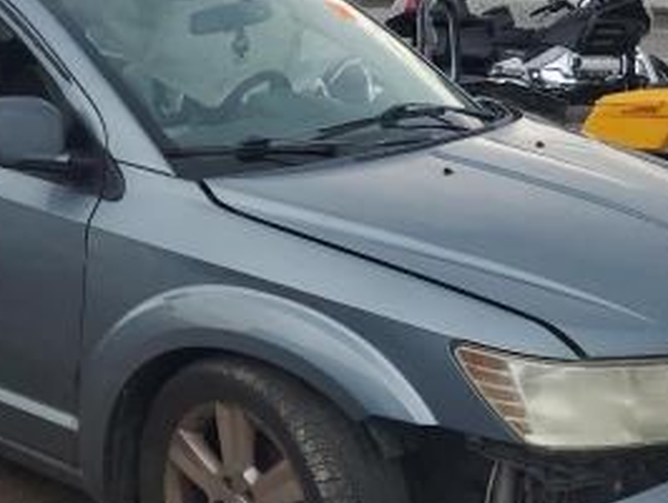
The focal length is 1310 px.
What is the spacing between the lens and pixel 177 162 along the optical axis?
3.18 meters

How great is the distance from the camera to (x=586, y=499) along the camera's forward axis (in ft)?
8.88

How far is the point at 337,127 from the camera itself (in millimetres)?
3591

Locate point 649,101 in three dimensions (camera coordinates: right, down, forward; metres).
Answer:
(1.87, -0.89, 8.08)

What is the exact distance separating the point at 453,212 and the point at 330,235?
32 cm

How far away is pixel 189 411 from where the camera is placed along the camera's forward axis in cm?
306

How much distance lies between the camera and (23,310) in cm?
335

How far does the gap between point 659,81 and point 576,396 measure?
682cm

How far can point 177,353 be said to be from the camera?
10.1ft

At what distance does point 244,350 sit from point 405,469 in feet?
1.43

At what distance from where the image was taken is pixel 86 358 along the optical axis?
3229mm

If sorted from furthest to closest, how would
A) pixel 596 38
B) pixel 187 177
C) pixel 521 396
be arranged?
pixel 596 38
pixel 187 177
pixel 521 396

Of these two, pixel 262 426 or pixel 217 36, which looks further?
pixel 217 36

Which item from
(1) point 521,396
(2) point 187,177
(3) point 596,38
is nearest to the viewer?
(1) point 521,396

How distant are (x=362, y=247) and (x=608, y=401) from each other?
24.1 inches

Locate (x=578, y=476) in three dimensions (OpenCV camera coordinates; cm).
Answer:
(48, 45, 265)

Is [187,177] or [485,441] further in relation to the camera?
[187,177]

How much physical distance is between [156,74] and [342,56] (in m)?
0.75

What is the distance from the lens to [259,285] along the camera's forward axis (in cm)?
292

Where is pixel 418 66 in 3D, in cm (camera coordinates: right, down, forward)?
(27, -60, 428)

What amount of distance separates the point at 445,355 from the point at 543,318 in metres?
0.21

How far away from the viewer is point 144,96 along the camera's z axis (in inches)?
131
